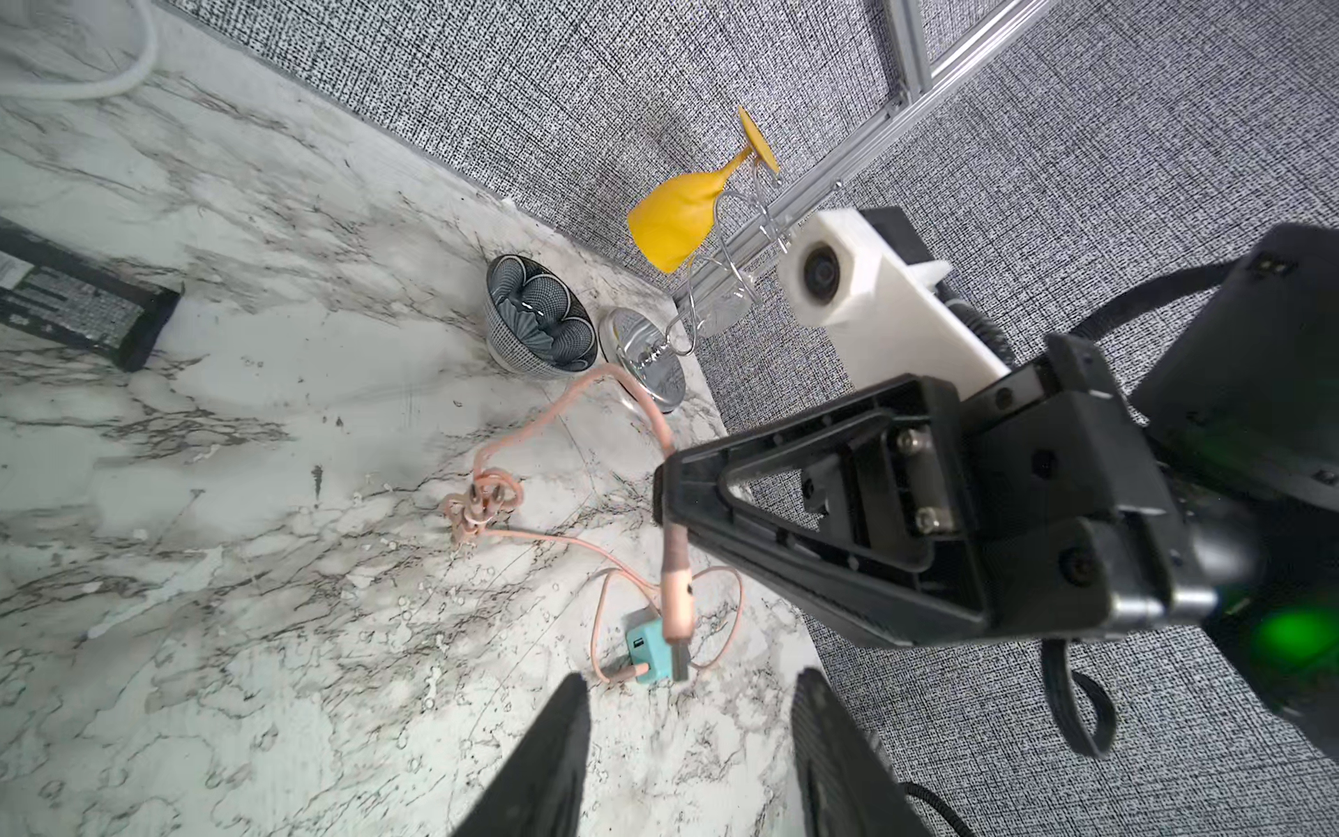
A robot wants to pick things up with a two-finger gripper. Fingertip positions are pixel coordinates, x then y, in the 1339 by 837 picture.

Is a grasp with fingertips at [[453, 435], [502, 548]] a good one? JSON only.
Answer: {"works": true}

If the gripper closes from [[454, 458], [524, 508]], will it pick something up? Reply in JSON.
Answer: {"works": true}

